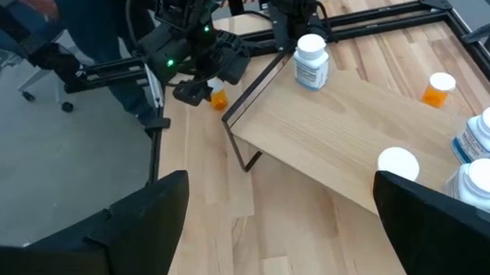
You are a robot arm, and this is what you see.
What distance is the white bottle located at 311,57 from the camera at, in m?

0.448 meters

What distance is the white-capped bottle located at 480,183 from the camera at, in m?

0.305 meters

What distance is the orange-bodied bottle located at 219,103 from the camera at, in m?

0.690 meters

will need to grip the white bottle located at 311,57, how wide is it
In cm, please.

5.0 centimeters

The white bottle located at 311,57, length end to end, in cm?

8.9 centimeters

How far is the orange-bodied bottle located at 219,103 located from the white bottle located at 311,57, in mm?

297 millimeters

